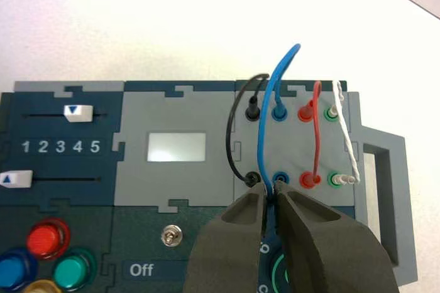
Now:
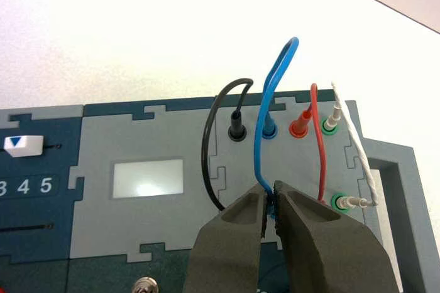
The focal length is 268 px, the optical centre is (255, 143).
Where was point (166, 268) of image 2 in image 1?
[188, 220]
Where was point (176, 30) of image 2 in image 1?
[202, 12]
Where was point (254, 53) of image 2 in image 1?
[273, 38]
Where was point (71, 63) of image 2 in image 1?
[107, 38]
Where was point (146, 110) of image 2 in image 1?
[176, 88]
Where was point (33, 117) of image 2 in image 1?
[84, 89]
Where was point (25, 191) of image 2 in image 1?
[79, 150]
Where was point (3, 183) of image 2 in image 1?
[62, 142]
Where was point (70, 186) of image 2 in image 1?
[113, 149]
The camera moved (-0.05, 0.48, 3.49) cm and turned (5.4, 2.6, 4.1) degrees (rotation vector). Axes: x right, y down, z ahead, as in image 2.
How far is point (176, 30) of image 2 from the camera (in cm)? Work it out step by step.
In image 1: (202, 12)
Lens distortion: small
Corrected for the turn = (202, 12) rotated by (-5.4, -2.6, -4.1) degrees = (183, 45)
Parallax in y = 45 - 30 = 15 px
Pixels from centre = 45 - 143 = -98 px
Depth = (focal length * move down - pixels from centre * move ahead) / parallax = (268 * 0.48 - (-98) * 3.49) / 15 = (128.64 - (-342.02)) / 15 = 470.66 / 15 = 31.4 cm
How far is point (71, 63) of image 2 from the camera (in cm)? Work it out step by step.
In image 1: (107, 38)
Lens distortion: small
Corrected for the turn = (107, 38) rotated by (-5.4, -2.6, -4.1) degrees = (89, 75)
Parallax in x = 89 - 71 = 18 px
Pixels from centre = 89 - 255 = -166 px
Depth = (focal length * move right - pixels from centre * move ahead) / parallax = (268 * (-0.05) - (-166) * 3.49) / 18 = (-13.4 - (-579.34)) / 18 = 565.94 / 18 = 31.4 cm
